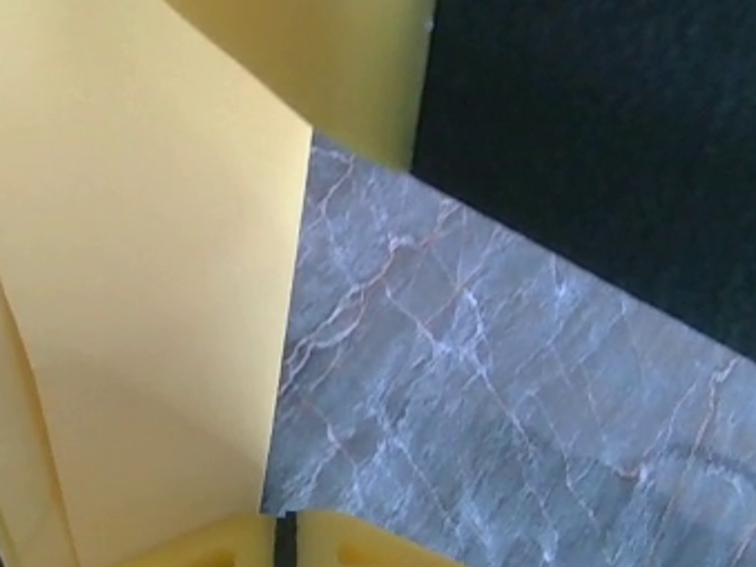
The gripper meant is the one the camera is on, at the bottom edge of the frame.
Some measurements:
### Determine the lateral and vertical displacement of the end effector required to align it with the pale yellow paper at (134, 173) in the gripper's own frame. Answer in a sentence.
To point right at the pale yellow paper at (134, 173), I need to shift 0.5 inches to the left and 1.7 inches up.

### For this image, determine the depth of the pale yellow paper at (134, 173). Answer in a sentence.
By my estimate, the pale yellow paper at (134, 173) is 2.9 inches from the camera.

